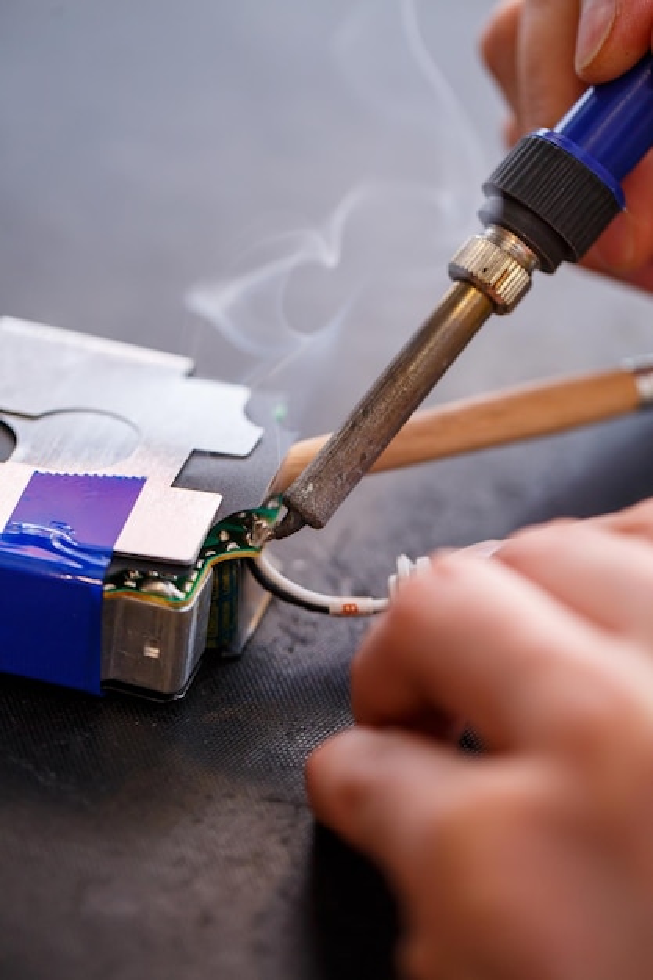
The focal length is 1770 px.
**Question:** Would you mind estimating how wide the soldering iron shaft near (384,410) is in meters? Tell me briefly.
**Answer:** Approximately 0.008 m.

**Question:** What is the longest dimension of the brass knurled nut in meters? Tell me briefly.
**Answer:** close to 0.014 m

